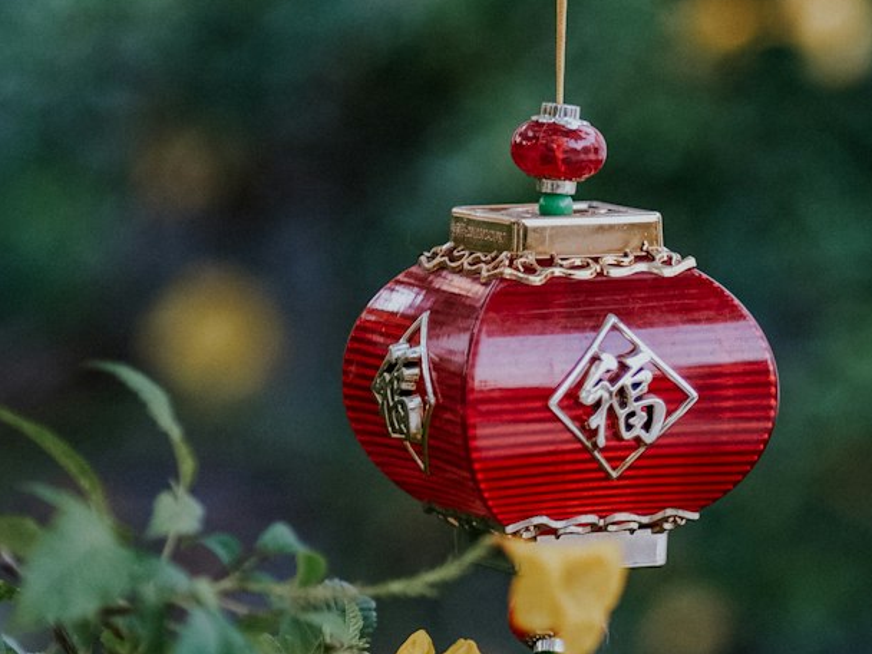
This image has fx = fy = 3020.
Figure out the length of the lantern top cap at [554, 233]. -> Approximately 40 mm.
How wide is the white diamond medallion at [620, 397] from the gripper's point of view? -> Approximately 27 mm.
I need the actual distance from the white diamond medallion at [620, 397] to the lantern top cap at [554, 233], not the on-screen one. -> Approximately 33 mm.
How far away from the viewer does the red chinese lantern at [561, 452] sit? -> Approximately 551 mm.
